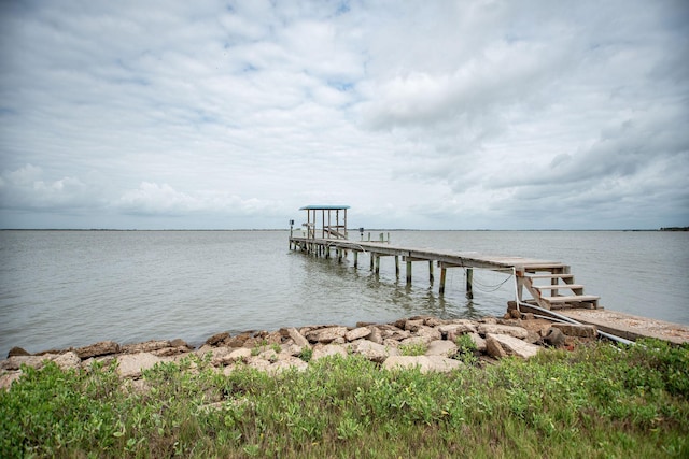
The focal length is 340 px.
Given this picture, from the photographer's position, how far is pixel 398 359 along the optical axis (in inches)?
204

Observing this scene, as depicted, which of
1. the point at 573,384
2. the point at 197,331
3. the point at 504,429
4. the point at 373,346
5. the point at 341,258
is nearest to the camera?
the point at 504,429

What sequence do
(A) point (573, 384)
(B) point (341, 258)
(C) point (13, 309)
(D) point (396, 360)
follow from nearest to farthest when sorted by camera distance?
(A) point (573, 384)
(D) point (396, 360)
(C) point (13, 309)
(B) point (341, 258)

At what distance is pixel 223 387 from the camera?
13.9 ft

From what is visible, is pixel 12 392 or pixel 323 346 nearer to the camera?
pixel 12 392

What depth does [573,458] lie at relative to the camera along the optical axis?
2.68m

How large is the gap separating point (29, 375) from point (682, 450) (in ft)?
20.5

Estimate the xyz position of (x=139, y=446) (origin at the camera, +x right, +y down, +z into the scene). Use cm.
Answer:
(-173, 183, 288)

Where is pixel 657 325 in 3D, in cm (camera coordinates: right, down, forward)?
(658, 202, 721)

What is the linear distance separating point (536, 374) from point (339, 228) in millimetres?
29736

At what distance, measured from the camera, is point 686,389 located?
11.7ft

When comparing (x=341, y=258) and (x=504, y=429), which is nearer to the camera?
(x=504, y=429)

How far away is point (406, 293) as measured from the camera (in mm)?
16516

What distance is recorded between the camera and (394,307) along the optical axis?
44.9ft

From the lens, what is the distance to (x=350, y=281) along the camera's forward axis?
20.5m

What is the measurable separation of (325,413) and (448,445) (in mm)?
1156

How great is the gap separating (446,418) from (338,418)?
105 cm

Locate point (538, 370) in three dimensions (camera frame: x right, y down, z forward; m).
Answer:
(2.36, 1.71, 4.16)

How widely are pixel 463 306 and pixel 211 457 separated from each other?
495 inches

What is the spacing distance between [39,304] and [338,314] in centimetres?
1184

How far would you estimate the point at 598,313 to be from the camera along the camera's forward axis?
867 centimetres

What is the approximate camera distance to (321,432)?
3125 mm

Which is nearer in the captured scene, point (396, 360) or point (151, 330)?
point (396, 360)
